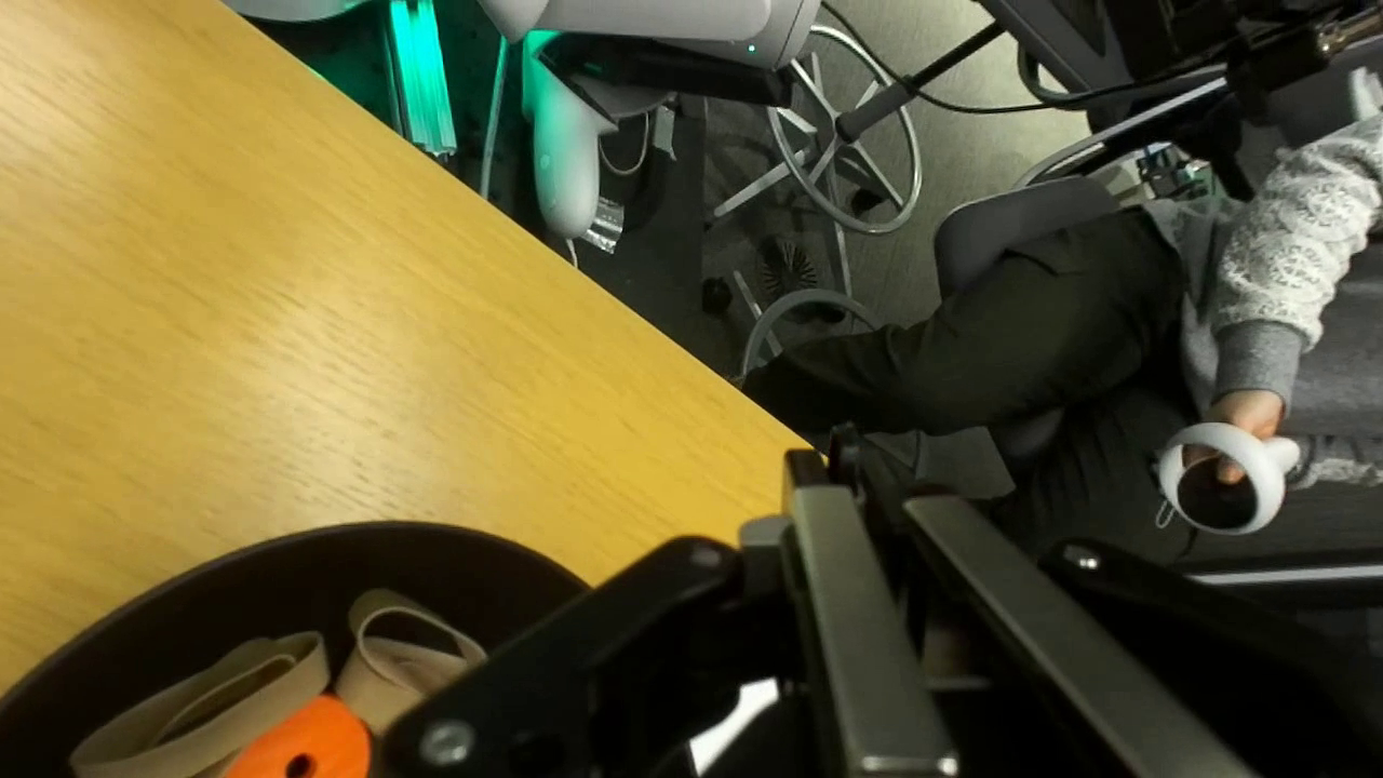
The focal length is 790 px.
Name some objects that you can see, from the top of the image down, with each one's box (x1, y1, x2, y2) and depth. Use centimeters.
- gray office chair: [935, 177, 1118, 473], 99.0 cm
- beige tape roll: [335, 589, 485, 735], 20.6 cm

